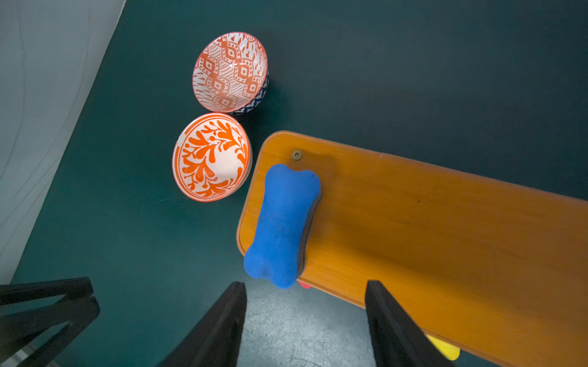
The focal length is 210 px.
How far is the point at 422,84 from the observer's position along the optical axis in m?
0.297

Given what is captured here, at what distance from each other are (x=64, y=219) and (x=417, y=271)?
577mm

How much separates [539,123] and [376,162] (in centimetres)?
27.8

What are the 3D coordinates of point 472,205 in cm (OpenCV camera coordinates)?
(11.3, 1.5, 13.3)

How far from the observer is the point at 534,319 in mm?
117

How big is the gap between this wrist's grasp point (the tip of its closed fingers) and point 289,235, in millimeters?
41

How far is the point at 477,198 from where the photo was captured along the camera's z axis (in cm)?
13.3

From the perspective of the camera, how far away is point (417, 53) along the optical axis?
30.7 centimetres

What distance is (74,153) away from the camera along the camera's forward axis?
0.412 m

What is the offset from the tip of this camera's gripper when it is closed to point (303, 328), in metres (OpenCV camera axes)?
(0.004, 0.130, 0.177)

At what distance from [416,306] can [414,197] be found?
6.5 centimetres

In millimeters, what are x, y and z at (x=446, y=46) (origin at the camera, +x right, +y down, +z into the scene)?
(220, -183, 300)

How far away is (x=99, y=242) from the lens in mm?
362

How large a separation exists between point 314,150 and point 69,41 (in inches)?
22.04

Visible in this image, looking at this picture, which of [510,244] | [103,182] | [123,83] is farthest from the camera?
[123,83]

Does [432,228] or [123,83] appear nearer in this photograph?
[432,228]

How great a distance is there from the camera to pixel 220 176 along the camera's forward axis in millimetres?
308

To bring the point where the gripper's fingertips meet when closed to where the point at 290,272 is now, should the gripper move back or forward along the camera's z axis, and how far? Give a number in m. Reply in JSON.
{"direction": "forward", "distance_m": 0.031}

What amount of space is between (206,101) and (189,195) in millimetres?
132

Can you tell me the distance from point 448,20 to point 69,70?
67.8cm

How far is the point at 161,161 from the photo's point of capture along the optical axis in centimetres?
36.6

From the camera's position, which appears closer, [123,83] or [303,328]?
[303,328]

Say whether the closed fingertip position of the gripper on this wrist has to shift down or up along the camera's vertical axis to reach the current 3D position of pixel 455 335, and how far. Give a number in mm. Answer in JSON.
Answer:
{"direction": "down", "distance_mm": 35}

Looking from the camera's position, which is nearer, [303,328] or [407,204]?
[407,204]

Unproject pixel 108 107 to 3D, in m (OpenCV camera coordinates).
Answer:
(-0.380, -0.139, 0.415)

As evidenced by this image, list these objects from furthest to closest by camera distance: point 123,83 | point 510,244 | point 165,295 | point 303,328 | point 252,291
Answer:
1. point 123,83
2. point 165,295
3. point 252,291
4. point 303,328
5. point 510,244

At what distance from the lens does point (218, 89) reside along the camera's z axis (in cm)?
33.0
